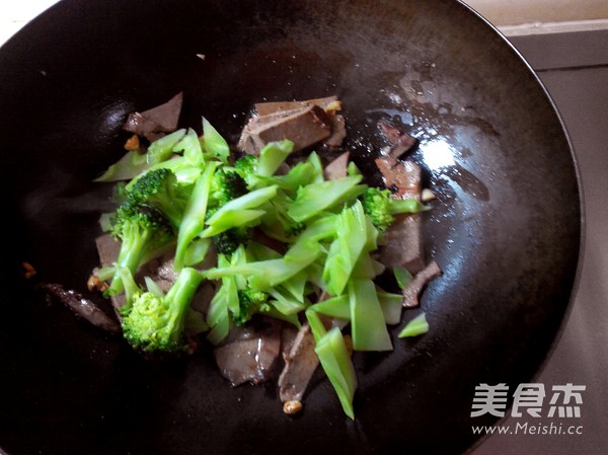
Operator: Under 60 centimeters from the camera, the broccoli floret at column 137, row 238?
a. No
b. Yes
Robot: b
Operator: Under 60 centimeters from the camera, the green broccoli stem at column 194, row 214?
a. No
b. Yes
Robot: b
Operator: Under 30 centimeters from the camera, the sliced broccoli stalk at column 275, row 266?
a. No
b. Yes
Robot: a
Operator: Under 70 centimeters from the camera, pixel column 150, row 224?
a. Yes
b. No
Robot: a
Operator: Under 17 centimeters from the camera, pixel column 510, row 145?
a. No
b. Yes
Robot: a
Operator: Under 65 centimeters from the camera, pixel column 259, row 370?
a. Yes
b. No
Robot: a
